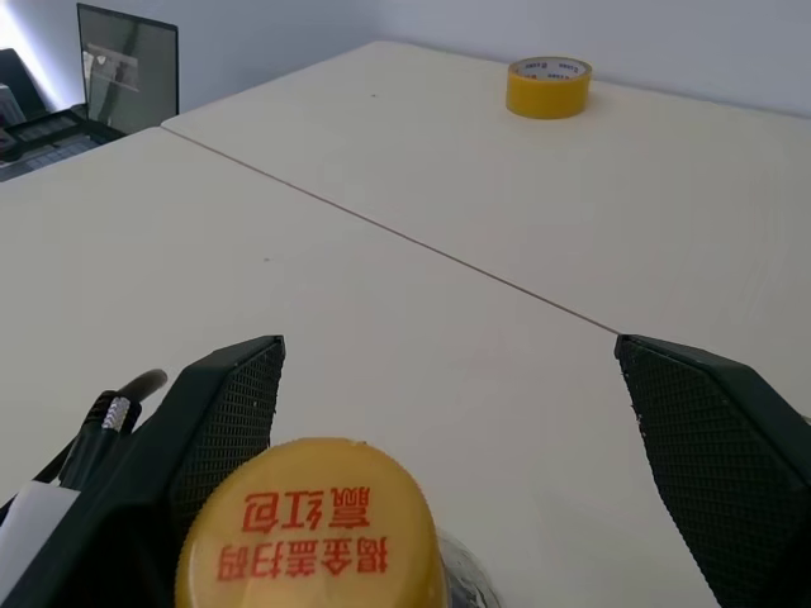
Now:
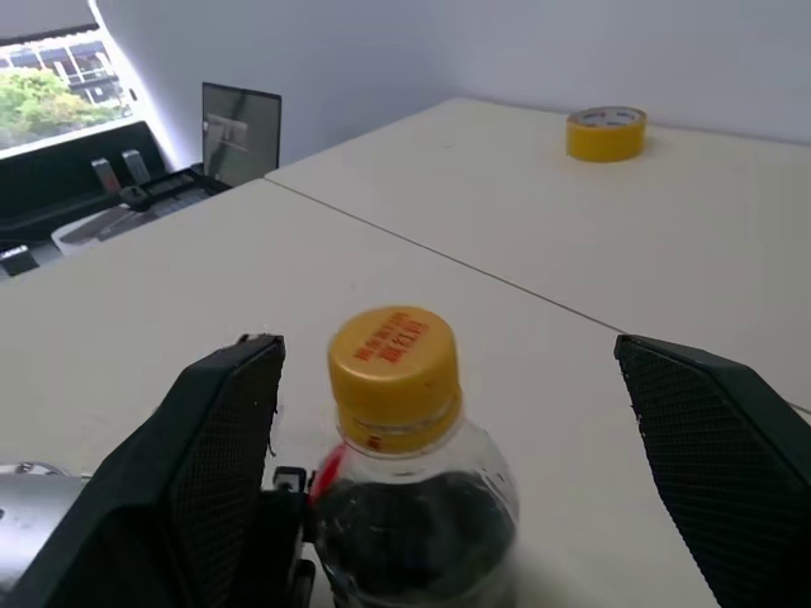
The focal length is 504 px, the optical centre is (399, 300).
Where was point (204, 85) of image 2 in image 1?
[79, 7]
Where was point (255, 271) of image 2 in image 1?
[152, 245]
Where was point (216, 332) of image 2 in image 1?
[103, 326]
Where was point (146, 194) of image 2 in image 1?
[15, 140]
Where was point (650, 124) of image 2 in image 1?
[593, 79]
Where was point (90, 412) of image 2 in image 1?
out of view
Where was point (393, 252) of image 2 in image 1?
[320, 221]
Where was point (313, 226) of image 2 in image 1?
[223, 187]
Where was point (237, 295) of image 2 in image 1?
[130, 276]
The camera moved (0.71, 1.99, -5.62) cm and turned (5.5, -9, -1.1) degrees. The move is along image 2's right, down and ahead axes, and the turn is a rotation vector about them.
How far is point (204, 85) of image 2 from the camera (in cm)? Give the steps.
Match in image 1: (79, 7)
Lens distortion: small
Corrected for the turn = (79, 7) rotated by (-5.5, 9, 1.1) degrees = (197, 83)
Parallax in x = 197 - 204 = -7 px, too small to triangulate
Depth by eye ≈ 93.0 cm
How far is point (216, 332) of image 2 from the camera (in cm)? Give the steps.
Match in image 1: (103, 326)
Lens distortion: small
Corrected for the turn = (103, 326) rotated by (-5.5, 9, 1.1) degrees = (198, 367)
Parallax in y = 367 - 332 = 35 px
Pixels from centre = 367 - 300 = 67 px
Depth = (focal length * move down - pixels from centre * move ahead) / parallax = (504 * 1.99 - 67 * (-5.62)) / 35 = (1002.96 - (-376.54)) / 35 = 1379.5 / 35 = 39.4 cm
